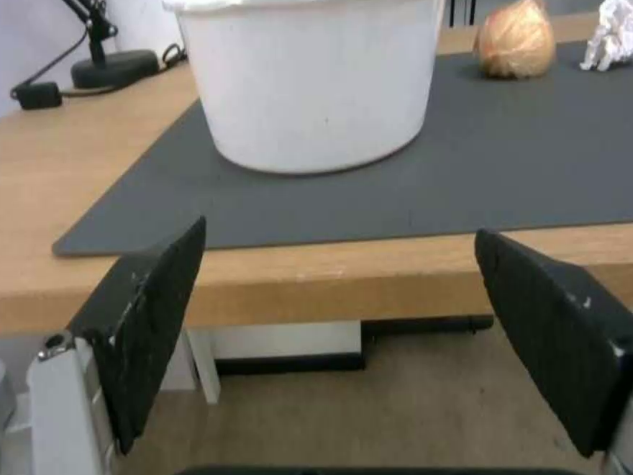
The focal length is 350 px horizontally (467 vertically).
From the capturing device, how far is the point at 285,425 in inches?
40.12

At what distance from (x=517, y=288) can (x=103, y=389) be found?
111 millimetres

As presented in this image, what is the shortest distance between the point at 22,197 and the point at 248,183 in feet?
0.656

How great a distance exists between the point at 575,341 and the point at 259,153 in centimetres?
20.8

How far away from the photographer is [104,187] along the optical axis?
0.286m

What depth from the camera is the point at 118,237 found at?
0.731ft

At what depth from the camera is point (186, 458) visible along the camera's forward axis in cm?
97.2

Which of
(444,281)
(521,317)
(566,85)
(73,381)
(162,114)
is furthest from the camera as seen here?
(162,114)

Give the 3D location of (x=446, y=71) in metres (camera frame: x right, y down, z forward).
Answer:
(0.162, -0.156, 0.439)

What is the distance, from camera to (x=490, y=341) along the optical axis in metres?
1.179

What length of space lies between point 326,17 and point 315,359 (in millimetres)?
1005

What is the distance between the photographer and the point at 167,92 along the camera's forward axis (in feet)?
1.671

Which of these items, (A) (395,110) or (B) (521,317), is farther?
(A) (395,110)

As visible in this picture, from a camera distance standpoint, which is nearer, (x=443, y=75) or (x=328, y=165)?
(x=328, y=165)

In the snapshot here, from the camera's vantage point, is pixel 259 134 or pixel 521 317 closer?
pixel 521 317

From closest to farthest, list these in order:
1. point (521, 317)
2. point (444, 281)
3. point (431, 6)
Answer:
point (521, 317)
point (444, 281)
point (431, 6)

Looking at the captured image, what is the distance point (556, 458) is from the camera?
90.2 centimetres

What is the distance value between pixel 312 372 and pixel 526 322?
1.093 meters

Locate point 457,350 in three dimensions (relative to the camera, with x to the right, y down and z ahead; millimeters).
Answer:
(469, 280, 1164)

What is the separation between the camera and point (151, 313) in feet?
0.300

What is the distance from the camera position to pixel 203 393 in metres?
1.117

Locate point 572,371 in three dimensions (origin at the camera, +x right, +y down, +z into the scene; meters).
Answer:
(0.061, 0.024, 0.083)

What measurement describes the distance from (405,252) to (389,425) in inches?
36.05
